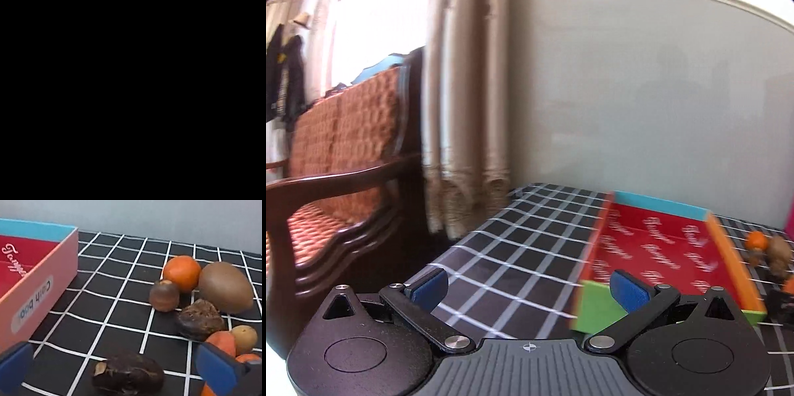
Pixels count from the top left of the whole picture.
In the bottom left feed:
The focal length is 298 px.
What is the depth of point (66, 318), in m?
0.270
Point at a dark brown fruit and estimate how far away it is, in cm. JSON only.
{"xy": [128, 376], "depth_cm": 16.8}
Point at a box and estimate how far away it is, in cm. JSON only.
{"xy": [41, 291], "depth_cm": 24.5}
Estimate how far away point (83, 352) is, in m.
0.230
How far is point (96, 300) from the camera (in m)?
0.302
